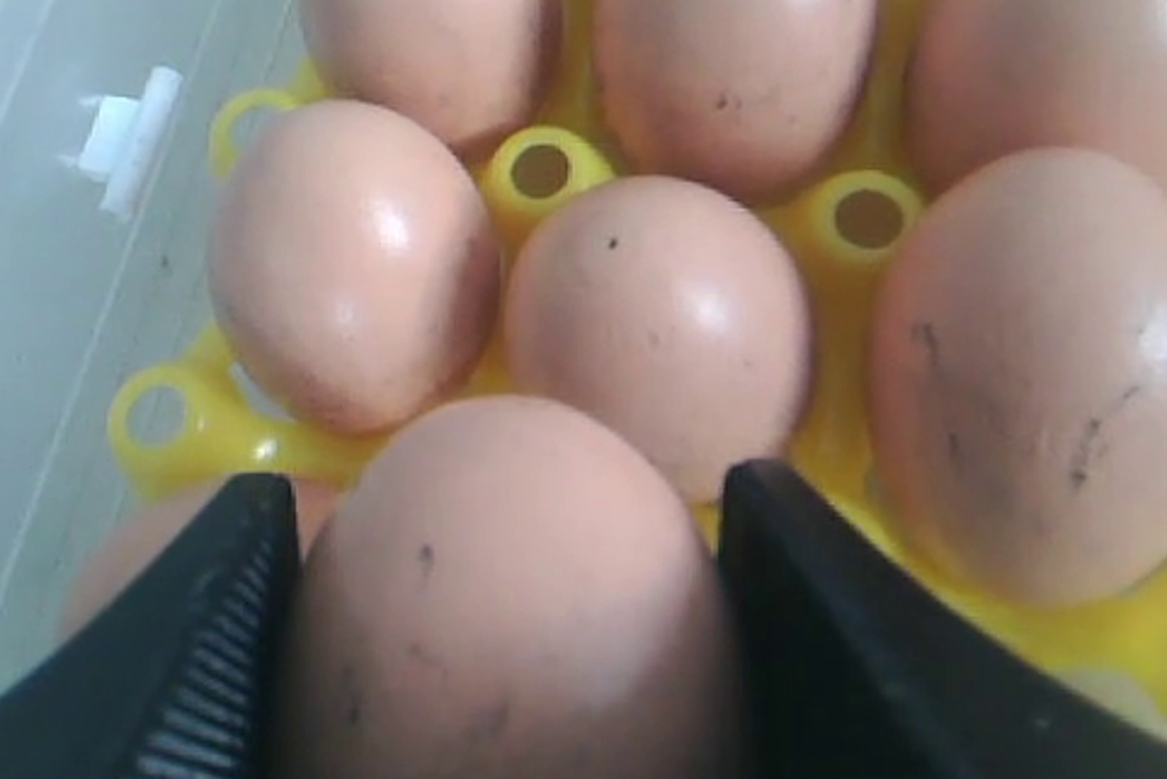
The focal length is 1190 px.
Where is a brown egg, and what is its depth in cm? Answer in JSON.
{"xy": [513, 671], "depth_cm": 9.0}
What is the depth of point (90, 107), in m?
0.219
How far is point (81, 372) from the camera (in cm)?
23.0
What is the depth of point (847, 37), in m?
0.166
